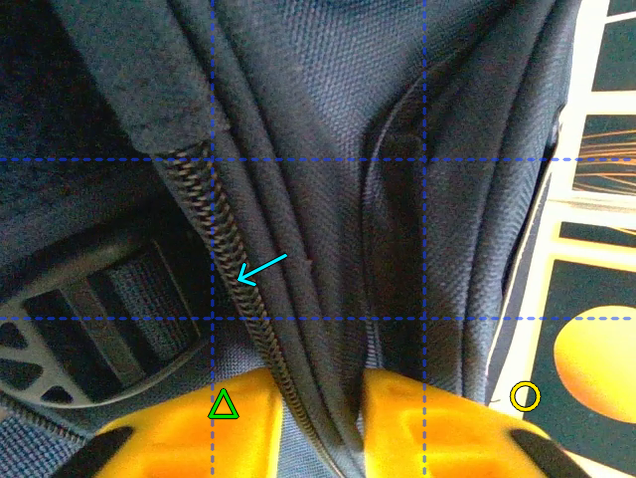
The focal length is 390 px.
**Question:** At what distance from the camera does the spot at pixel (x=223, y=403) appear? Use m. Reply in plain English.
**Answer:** Its depth is about 0.073 metres.

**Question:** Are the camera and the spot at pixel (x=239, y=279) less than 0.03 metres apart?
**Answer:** No.

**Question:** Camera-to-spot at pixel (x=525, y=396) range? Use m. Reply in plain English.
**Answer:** It's roughly 0.647 metres from the lens.

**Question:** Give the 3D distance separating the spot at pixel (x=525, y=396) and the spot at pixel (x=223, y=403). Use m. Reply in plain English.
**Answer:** My estimate is 0.718 metres.

